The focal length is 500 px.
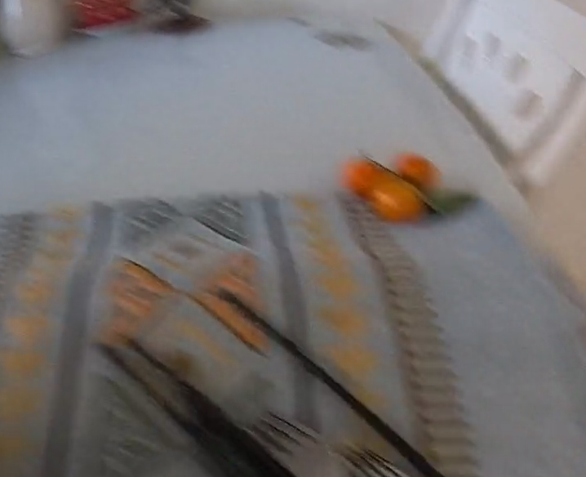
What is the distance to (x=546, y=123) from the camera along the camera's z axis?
0.525m

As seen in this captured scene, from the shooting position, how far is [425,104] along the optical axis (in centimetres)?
58.7

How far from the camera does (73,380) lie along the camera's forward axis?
25.0 centimetres

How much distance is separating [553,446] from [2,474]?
304 millimetres

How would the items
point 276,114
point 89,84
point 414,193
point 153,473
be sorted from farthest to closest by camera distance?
point 89,84
point 276,114
point 414,193
point 153,473

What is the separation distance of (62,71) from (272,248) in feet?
1.601

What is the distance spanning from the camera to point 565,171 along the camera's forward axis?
0.483 m

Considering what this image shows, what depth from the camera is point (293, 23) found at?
0.805 metres

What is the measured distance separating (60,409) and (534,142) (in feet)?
1.814

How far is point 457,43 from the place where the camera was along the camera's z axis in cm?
72.2

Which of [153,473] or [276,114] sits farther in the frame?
[276,114]

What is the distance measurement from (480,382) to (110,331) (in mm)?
218

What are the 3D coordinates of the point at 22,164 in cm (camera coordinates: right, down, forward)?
(-25.8, -8.7, 44.7)

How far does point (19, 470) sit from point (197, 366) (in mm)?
112

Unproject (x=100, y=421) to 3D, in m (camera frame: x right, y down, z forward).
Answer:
(-0.098, 0.093, 0.232)

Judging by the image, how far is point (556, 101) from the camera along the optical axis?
1.675ft

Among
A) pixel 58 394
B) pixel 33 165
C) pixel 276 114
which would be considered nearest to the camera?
pixel 58 394

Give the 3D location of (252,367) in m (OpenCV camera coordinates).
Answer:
(-0.022, 0.069, 0.266)

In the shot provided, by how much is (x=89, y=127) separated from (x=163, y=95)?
9.7cm

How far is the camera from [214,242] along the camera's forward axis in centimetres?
35.4

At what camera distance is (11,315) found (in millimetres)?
279

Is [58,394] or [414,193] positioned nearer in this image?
[58,394]

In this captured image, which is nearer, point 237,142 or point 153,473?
point 153,473
